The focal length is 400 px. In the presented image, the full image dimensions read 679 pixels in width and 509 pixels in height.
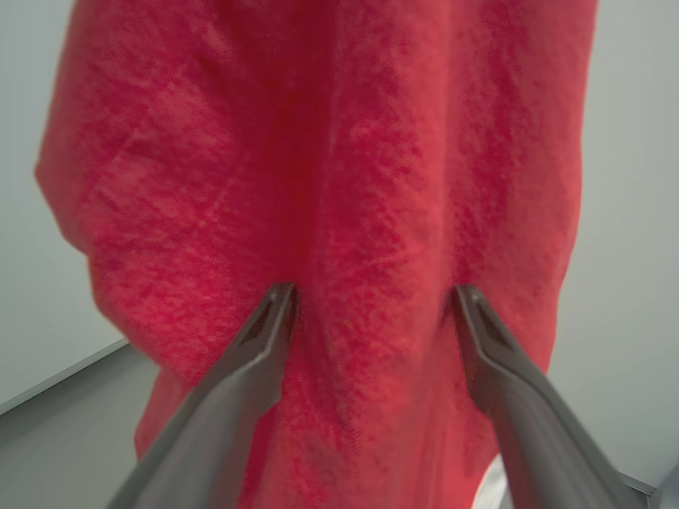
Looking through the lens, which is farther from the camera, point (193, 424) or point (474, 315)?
point (474, 315)

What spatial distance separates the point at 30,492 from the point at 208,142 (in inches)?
29.82

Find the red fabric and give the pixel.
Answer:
(327, 174)

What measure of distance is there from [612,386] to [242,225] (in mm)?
687

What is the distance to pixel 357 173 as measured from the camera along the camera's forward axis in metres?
0.093

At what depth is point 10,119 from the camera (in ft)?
1.688

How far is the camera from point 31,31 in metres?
0.508

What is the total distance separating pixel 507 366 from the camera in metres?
0.076

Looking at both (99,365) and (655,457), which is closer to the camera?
(655,457)

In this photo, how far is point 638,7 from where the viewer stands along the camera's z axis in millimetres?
443

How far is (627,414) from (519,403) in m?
0.702

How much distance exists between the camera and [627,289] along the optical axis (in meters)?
0.533

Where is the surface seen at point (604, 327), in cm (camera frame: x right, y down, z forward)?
(40.2, 10.9, 56.1)

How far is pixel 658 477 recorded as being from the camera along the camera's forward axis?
573 millimetres

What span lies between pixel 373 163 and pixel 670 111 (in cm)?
55.8

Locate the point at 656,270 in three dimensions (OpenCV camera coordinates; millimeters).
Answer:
(436, 20, 509)

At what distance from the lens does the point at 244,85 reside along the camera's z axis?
0.351 feet

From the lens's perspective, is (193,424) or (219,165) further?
(219,165)
